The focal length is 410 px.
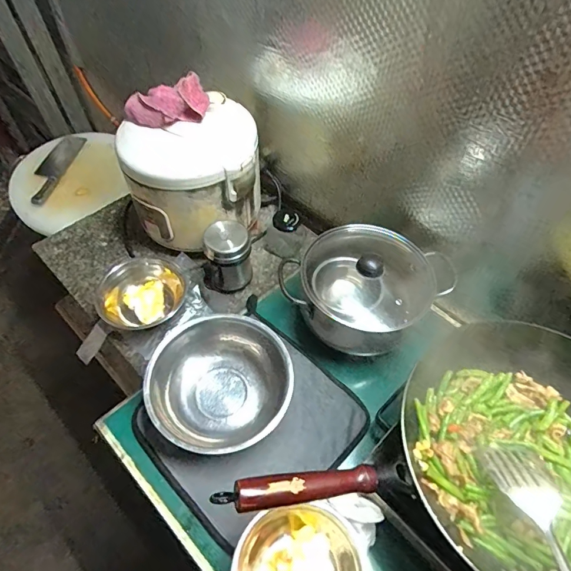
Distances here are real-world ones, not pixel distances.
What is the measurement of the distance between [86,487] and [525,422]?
1.336 metres

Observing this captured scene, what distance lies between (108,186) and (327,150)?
2.192ft

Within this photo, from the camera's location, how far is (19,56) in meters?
1.340

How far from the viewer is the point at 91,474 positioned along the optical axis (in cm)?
137.4

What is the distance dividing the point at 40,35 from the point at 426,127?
1.362 m

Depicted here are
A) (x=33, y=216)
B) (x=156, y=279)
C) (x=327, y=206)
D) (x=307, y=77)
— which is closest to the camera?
(x=307, y=77)

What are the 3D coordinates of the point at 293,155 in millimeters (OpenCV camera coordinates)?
(18, -287, 916)

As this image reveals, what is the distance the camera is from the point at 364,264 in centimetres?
67.6

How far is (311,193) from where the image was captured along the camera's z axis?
94.6 cm

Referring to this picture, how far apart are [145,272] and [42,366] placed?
1083 millimetres

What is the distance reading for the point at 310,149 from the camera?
861 millimetres

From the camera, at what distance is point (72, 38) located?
1.257 m

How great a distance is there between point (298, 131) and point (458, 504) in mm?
706

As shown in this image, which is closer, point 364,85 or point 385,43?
point 385,43

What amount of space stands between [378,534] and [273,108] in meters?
0.801

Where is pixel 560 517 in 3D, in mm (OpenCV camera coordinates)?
(341, 288, 515)

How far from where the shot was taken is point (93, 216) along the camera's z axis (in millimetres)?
948

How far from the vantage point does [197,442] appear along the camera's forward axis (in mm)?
598

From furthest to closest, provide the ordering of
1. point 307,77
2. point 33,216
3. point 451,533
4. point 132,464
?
point 33,216 > point 307,77 > point 132,464 > point 451,533

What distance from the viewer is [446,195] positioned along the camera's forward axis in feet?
2.198

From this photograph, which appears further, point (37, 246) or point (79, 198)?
point (79, 198)

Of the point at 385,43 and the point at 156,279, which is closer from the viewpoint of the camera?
the point at 385,43

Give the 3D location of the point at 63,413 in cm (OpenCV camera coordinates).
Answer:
(-79.4, 45.9, 148.5)
